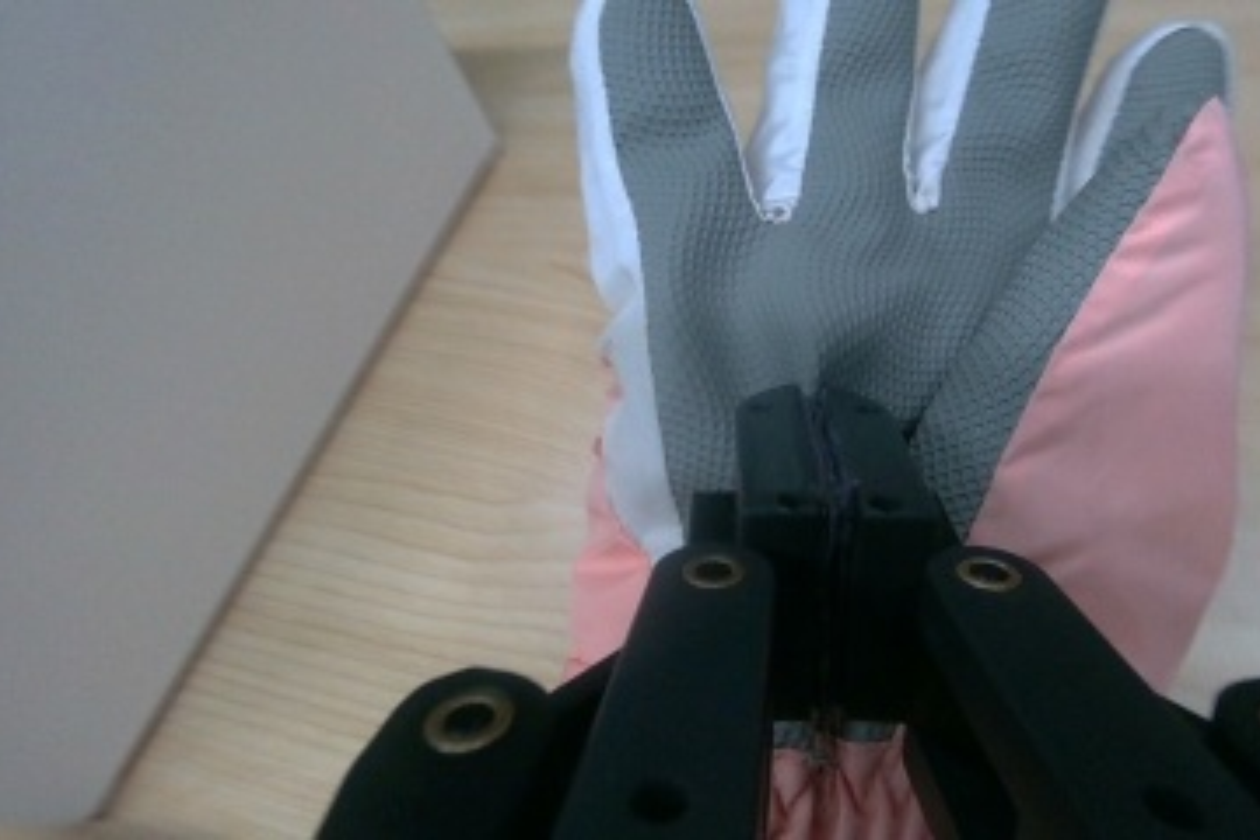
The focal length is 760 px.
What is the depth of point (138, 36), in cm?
19.4
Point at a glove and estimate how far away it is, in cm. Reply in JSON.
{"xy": [957, 253], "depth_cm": 14.1}
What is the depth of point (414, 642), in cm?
21.8
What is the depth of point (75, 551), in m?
0.195
